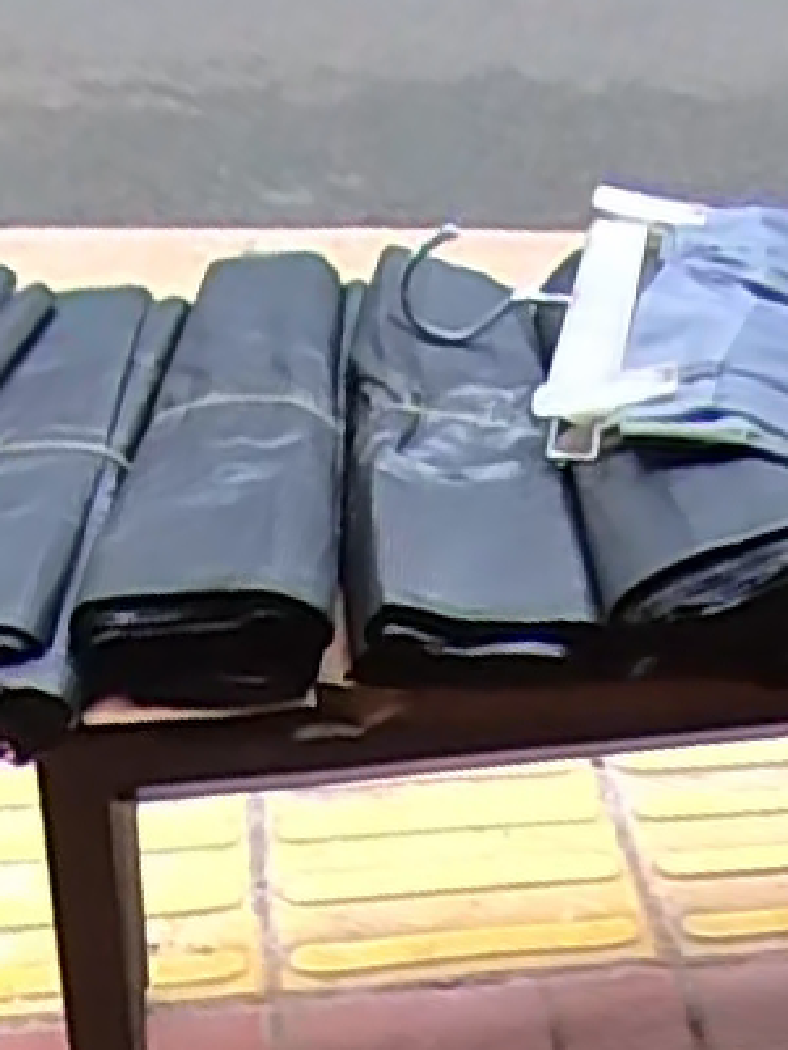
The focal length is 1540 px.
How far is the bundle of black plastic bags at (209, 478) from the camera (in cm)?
66.1
